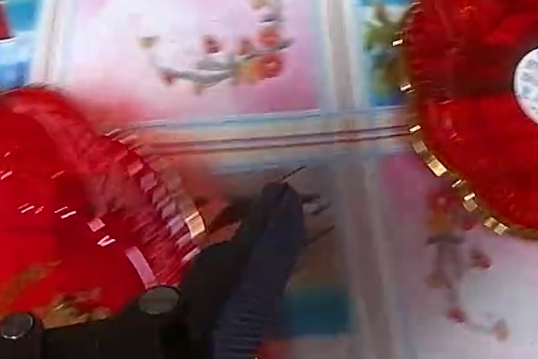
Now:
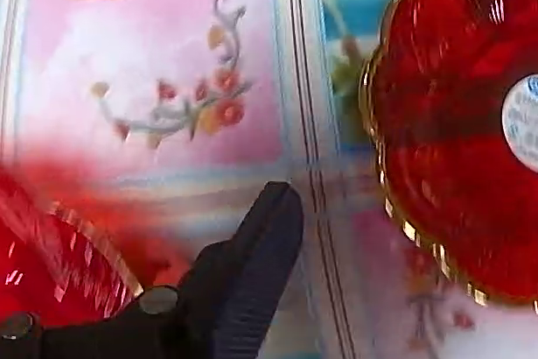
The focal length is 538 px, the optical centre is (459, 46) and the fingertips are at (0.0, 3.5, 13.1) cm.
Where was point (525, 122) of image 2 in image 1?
[536, 84]
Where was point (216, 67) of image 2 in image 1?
[259, 26]
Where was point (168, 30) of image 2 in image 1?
out of view
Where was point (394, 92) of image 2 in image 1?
[420, 54]
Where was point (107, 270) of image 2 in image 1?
[158, 188]
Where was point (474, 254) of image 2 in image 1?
[491, 197]
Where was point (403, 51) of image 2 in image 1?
[429, 19]
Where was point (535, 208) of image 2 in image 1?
out of view
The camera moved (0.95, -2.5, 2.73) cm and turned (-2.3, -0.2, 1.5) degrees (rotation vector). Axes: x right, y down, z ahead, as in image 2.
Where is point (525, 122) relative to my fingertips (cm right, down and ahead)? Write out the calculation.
Match in image 1: (536, 84)
Lens distortion: small
Without the rotation = (536, 84) rotated by (2.3, 0.2, -1.5) degrees = (538, 60)
Parallax in y = 60 − 122 = -62 px
Pixels from centre = 60 − 46 = 14 px
Depth = (focal length × move down − pixels from centre × move ahead) / parallax = (538 × (-2.5) − 14 × 2.73) / (-62) = (-1345 − 38.22) / (-62) = -1383.22 / (-62) = 22.3 cm
Right of the camera = (x − centre x) × depth / focal length = (525 − 459) × 22.3 / 538 = 2.7 cm
Down from the camera = (y − centre y) × depth / focal length = (122 − 46) × 22.3 / 538 = 3.2 cm
Offset = (right, down, depth) − fingertips = (2.7, 3.2, 22.3) − (0.0, 3.5, 13.1) = (2.7, -0.3, 9.2) cm
Would closing now pinch that exact spot? no
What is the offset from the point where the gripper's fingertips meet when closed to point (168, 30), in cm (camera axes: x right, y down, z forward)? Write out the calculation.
Match in image 1: out of view, so can't triangulate
Depth by eye ≈ 20.7 cm
Right of the camera ≈ -12.5 cm
Down from the camera ≈ -0.7 cm
Offset = (right, down, depth) − fingertips = (-12.5, -0.7, 20.7) − (0.0, 3.5, 13.1) = (-12.5, -4.2, 7.6) cm
Would closing now pinch that exact spot? no
